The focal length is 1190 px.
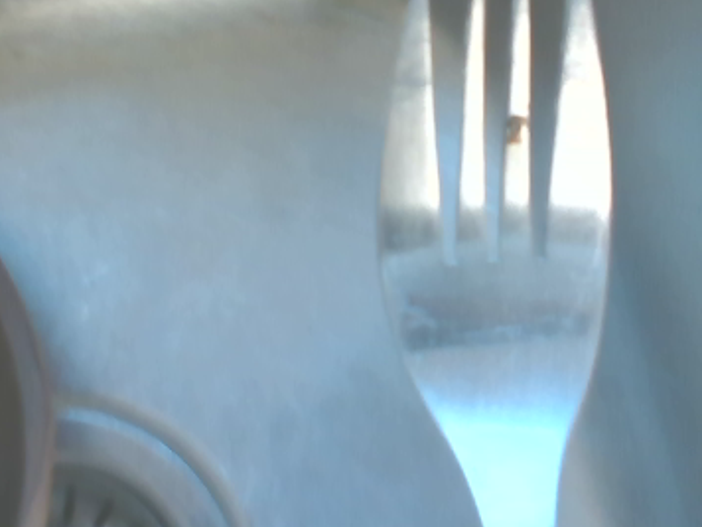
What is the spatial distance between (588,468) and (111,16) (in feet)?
0.61

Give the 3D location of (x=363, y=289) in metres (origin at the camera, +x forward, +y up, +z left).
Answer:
(0.344, -0.007, -0.004)

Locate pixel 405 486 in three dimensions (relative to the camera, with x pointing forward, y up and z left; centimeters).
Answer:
(33.8, -6.1, -1.5)

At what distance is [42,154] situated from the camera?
34.0 centimetres

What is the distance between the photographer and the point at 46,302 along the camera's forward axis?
0.34 metres

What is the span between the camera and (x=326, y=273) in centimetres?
34.4

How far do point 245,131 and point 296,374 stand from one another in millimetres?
72

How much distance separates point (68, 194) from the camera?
0.34 m

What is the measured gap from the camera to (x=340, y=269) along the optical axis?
0.34 metres

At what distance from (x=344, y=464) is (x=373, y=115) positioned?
3.96 inches

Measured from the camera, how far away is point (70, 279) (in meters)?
0.34

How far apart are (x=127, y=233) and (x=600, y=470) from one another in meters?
0.14

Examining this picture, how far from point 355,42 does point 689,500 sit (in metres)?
0.15

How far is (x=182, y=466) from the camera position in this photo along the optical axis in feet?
1.09

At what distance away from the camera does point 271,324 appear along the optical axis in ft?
1.11

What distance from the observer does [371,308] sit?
13.53 inches

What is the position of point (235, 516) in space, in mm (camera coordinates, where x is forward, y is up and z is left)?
(332, -69, 32)

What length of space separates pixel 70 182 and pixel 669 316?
0.17 m
